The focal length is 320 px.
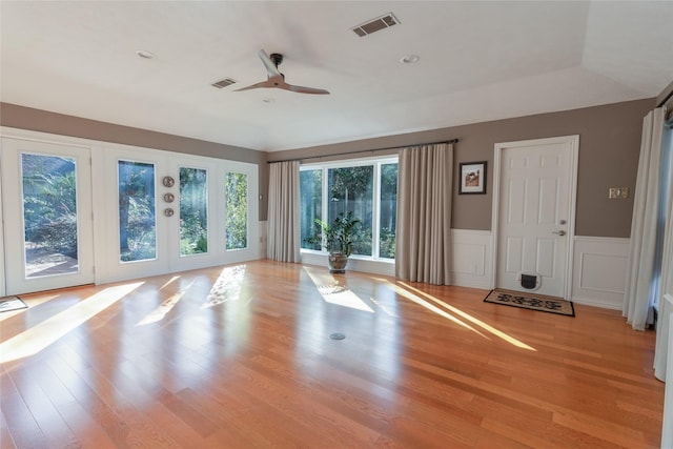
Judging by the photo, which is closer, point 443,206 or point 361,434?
point 361,434

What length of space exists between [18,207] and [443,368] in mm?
5617

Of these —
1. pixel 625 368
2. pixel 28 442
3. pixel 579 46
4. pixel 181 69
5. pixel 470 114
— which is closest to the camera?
pixel 28 442

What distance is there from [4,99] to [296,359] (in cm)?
504

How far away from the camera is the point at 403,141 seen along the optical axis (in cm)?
566

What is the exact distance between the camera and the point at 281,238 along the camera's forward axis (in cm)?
738

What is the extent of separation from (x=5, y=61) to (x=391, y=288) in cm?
549

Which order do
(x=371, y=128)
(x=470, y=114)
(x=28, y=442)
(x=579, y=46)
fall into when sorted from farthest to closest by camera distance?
(x=371, y=128), (x=470, y=114), (x=579, y=46), (x=28, y=442)

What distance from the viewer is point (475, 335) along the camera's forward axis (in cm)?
320

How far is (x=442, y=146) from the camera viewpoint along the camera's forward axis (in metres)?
5.15

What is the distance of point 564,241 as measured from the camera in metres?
4.39

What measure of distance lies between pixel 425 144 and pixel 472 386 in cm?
399

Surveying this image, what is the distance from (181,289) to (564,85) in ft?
19.1

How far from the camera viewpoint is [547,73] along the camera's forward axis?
3668mm

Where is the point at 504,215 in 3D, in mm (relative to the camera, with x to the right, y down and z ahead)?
(2542, -143, 4832)

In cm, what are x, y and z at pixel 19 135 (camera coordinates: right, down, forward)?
(-426, -120, 429)

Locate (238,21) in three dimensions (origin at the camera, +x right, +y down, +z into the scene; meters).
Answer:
(-0.84, -1.73, 2.72)

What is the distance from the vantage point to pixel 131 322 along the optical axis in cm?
348

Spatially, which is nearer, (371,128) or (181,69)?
(181,69)

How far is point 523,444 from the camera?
69.4 inches

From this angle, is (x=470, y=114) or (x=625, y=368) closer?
(x=625, y=368)

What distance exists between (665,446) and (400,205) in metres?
4.40

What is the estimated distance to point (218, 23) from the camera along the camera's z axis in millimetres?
2750
